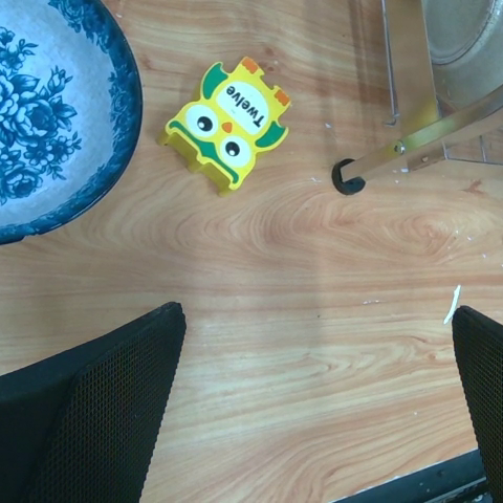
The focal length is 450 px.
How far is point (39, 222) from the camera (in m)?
0.161
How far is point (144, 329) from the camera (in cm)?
11.6
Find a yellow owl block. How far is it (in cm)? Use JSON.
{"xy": [225, 128], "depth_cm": 24.2}
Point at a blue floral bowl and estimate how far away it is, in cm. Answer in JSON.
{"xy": [5, 107], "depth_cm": 19.6}
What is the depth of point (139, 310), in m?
0.226
